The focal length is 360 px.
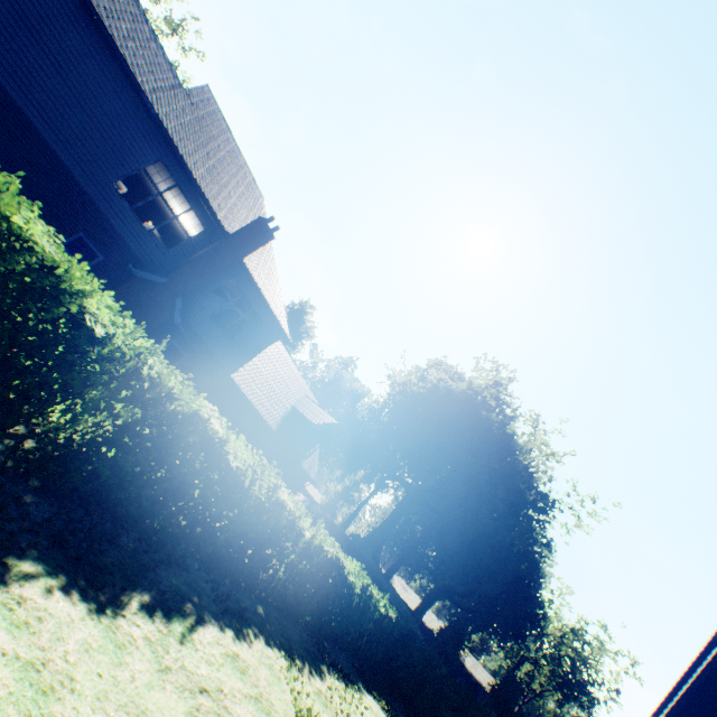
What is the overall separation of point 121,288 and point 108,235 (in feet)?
6.21

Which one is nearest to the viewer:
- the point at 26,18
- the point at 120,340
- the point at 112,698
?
the point at 112,698

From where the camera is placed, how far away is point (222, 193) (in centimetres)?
1575

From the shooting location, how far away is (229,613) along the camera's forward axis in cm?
741

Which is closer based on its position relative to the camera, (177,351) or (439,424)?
(177,351)

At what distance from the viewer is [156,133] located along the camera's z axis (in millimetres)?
12836

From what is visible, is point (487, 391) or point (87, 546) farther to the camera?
point (487, 391)

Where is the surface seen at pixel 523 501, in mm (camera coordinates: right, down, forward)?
(16493, 14257, 35781)

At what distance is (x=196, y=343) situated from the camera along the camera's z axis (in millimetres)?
16234

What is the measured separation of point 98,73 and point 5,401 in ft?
39.4

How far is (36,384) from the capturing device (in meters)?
5.38

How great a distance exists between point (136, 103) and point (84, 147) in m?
2.29

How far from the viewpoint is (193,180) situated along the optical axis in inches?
538

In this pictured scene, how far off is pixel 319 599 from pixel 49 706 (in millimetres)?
9730

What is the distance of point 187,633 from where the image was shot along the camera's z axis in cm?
584

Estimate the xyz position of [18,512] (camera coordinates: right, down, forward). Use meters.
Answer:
(-4.59, 2.08, 4.84)

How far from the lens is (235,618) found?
24.6 feet

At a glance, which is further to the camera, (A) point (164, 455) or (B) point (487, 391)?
(B) point (487, 391)

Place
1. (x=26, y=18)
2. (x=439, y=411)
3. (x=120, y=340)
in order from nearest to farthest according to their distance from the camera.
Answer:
(x=120, y=340), (x=26, y=18), (x=439, y=411)

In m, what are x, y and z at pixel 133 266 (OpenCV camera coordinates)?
(-8.49, -3.49, 13.55)

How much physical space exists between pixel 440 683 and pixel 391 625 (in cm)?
426

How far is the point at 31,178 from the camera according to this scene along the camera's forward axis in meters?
11.3

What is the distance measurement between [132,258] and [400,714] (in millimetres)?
20603
